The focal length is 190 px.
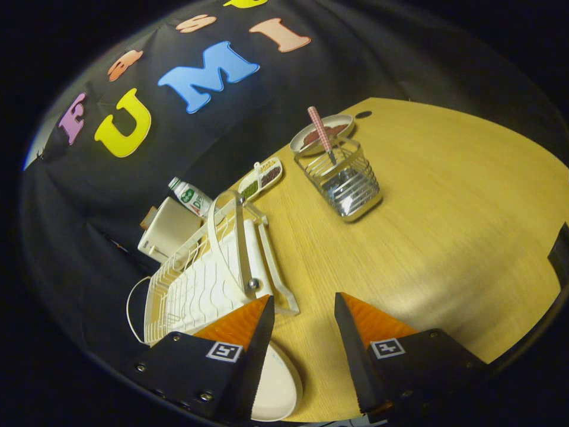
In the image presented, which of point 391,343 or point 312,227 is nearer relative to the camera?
point 391,343

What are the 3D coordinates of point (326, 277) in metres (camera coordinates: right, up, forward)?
(0.050, -0.090, 0.221)

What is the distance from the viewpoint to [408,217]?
0.682 ft

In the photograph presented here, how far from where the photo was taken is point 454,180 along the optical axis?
192mm

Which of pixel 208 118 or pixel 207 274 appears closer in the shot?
pixel 207 274

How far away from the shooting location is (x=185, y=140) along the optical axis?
2.204 ft

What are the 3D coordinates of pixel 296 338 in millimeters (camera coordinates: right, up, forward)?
(10, -166, 180)

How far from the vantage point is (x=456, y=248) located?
0.463 ft

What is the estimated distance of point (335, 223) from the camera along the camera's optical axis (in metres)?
0.276

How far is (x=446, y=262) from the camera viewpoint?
140 mm

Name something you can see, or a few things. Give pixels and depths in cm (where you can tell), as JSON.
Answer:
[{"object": "thin white cord", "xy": [129, 308]}, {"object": "wire basket", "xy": [344, 180]}, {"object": "green label", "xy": [190, 196], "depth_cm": 47.3}, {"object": "small round dish", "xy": [335, 127], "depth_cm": 48.7}, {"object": "white boxy container", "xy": [166, 234], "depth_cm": 44.1}, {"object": "white dish rack", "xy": [200, 284], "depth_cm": 37.1}]

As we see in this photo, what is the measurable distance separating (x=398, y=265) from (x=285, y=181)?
1.149ft

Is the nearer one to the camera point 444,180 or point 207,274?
point 444,180

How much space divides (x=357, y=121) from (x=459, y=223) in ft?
1.556

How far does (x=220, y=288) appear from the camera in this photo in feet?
1.073

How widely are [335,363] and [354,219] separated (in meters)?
0.206

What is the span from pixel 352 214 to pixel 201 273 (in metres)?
0.358

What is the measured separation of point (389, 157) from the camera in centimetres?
30.5
